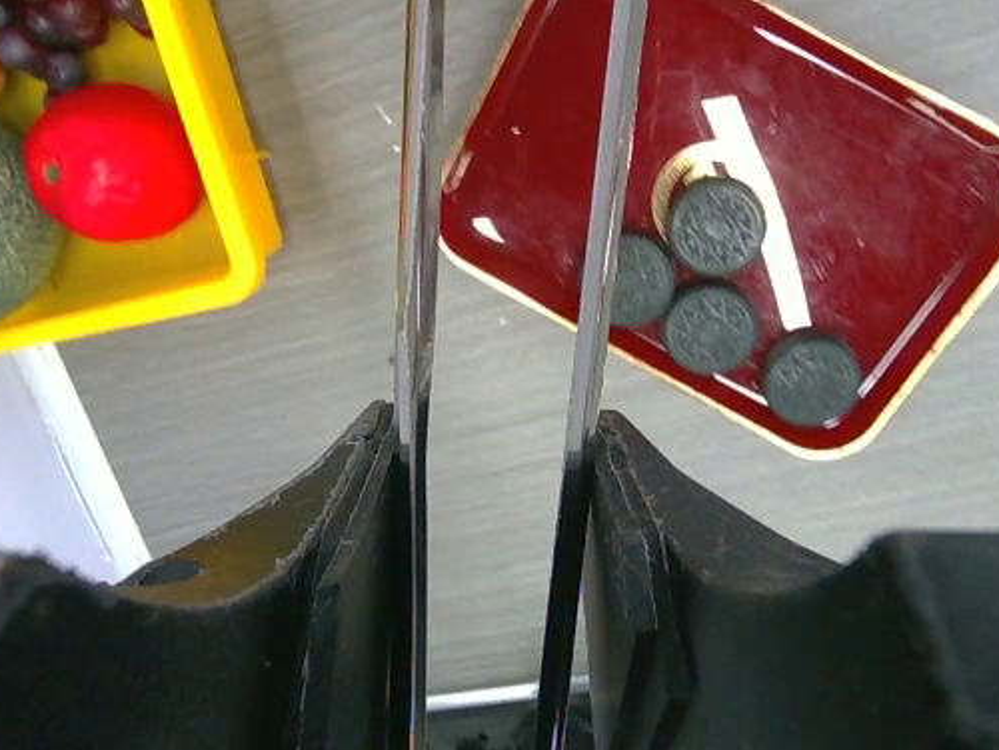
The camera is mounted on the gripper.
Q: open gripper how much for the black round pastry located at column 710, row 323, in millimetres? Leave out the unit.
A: 44
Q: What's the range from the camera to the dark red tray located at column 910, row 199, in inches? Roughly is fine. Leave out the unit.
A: 14
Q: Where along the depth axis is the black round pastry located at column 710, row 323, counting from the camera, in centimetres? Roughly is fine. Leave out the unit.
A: 37
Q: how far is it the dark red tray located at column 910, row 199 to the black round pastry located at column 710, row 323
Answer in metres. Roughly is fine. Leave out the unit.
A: 0.10
